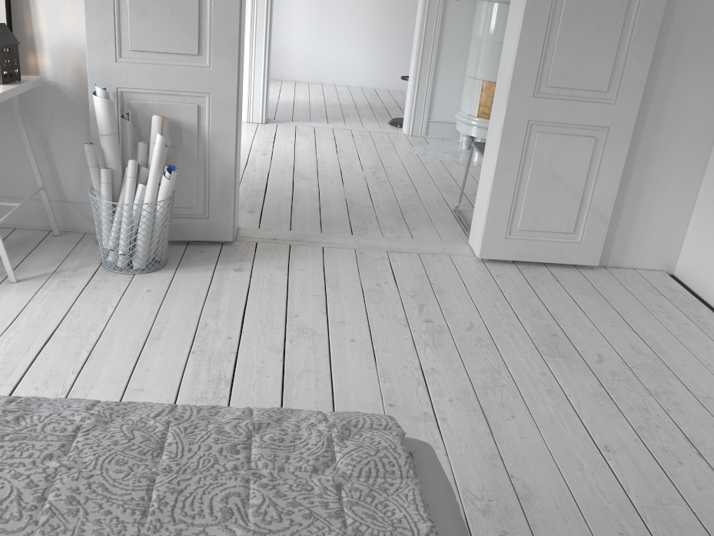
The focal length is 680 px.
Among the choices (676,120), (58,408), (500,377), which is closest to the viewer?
(58,408)

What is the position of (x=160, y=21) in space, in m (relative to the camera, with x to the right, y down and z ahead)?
(-0.88, -1.10, 3.02)

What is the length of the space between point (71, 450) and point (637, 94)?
10.3 ft

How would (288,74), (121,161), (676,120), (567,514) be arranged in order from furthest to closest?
1. (288,74)
2. (676,120)
3. (121,161)
4. (567,514)

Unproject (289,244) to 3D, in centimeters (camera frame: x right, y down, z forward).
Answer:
(-36, -12, 362)

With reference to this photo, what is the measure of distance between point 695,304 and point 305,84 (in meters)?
6.39

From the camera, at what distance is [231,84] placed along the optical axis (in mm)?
3200

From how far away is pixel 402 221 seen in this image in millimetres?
4157

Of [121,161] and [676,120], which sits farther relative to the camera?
[676,120]

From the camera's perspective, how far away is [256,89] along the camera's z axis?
6.21 metres

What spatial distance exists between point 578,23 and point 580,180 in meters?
0.77

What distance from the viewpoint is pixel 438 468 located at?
1271mm

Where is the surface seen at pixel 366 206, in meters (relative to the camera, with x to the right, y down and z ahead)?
(0.06, -0.39, 4.36)

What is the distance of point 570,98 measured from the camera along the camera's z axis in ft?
10.9

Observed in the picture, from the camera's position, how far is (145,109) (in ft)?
10.4

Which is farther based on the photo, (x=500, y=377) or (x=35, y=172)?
(x=35, y=172)

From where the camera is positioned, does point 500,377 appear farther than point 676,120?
No

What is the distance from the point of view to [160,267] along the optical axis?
10.4 feet

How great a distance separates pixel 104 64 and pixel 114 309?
112cm

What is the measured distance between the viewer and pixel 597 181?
3518 millimetres

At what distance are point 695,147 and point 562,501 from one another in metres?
2.34

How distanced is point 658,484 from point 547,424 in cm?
38

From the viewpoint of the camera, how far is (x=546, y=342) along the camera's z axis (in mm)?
2892
